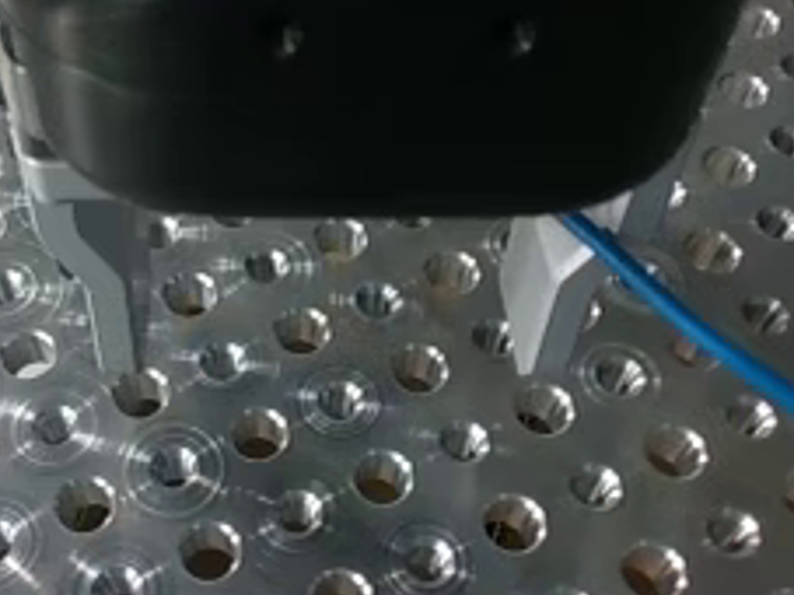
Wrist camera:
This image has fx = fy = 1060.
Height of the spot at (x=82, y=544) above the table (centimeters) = 0.0
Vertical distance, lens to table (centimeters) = 15.2
